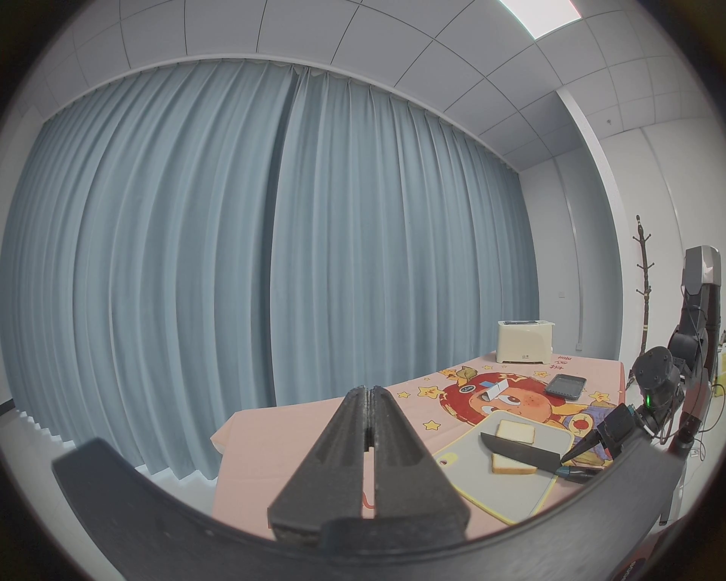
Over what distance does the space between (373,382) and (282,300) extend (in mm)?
698

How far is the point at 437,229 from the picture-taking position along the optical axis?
1.39 m

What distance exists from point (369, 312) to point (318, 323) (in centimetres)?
31.0

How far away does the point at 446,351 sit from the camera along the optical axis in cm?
136.7

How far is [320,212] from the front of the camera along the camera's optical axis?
1007mm

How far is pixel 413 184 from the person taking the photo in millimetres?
1323

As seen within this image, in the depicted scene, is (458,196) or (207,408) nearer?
(207,408)

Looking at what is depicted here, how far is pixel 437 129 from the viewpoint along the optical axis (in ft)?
5.04

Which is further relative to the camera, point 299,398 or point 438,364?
point 438,364

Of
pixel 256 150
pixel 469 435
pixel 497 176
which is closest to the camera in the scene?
pixel 469 435

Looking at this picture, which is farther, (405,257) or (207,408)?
(405,257)

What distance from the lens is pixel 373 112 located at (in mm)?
1228

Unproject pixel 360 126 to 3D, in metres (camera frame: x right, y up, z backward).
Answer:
(-0.014, 1.189, -1.180)

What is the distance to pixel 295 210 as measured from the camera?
977mm

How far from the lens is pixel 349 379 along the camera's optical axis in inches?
40.58

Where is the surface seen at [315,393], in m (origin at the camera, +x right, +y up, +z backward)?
(-0.244, -0.540, -0.937)

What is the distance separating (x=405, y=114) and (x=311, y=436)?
7.244 feet

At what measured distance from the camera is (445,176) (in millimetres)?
1483

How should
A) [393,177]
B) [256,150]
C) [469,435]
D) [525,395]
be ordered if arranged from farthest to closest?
1. [393,177]
2. [256,150]
3. [525,395]
4. [469,435]

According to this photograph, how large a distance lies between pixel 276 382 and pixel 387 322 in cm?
67.8

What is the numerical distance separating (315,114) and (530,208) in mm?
2999

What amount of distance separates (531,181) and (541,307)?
1845 millimetres

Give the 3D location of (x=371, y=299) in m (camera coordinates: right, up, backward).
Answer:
(0.050, -0.055, -1.152)
